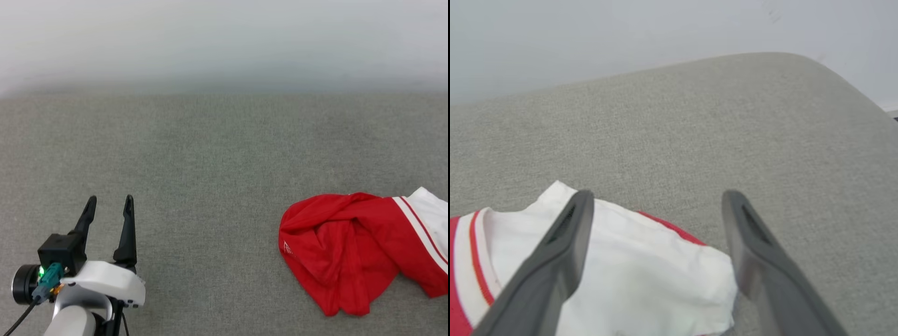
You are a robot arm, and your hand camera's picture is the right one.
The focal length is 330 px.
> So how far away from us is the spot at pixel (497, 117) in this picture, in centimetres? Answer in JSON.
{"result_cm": 34.0}
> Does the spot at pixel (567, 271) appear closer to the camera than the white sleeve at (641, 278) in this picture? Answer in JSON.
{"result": true}
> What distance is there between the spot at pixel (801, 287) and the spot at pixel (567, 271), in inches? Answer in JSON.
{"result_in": 2.2}
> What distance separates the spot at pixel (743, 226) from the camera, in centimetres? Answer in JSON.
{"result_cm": 9.2}
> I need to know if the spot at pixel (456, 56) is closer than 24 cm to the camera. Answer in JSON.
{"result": false}
